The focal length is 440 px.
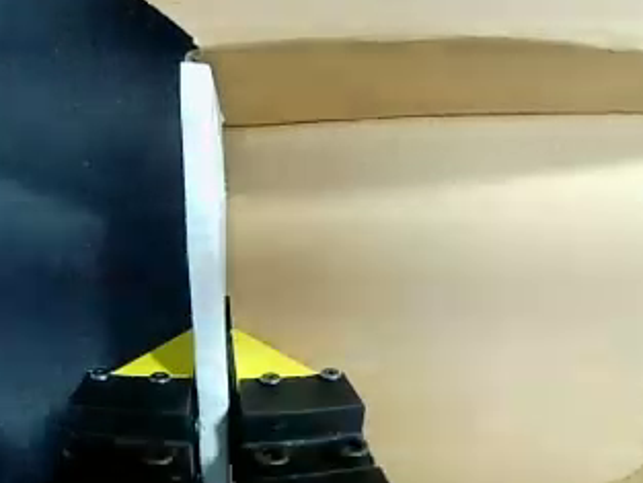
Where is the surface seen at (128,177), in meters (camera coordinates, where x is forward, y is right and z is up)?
(0.110, -0.053, 0.017)

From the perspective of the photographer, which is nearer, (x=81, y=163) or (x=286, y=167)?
(x=81, y=163)

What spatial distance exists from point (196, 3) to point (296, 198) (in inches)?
2.89

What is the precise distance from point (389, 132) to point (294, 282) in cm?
5.6

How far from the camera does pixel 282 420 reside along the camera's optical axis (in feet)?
0.25

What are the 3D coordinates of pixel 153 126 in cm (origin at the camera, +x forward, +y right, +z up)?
(11.1, -4.7, 3.2)

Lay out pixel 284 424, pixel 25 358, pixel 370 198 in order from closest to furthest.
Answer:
1. pixel 284 424
2. pixel 25 358
3. pixel 370 198

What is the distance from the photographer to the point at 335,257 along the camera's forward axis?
139 mm

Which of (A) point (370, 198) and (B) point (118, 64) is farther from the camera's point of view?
(A) point (370, 198)

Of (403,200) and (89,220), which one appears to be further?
(403,200)

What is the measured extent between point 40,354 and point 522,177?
0.17 meters

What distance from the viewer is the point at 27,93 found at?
0.354ft

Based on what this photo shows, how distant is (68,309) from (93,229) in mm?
25

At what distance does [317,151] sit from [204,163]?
58mm

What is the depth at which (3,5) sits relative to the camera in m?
0.11

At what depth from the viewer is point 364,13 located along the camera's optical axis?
7.6cm

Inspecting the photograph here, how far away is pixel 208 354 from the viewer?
3.47 inches

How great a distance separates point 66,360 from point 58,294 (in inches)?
0.77

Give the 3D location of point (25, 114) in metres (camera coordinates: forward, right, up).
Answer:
(0.108, -0.091, 0.038)

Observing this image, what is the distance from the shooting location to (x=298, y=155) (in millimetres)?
135

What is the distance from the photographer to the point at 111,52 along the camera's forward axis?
11.1 cm

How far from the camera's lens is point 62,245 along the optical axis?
10.7 cm

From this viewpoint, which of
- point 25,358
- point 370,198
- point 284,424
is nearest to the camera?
point 284,424
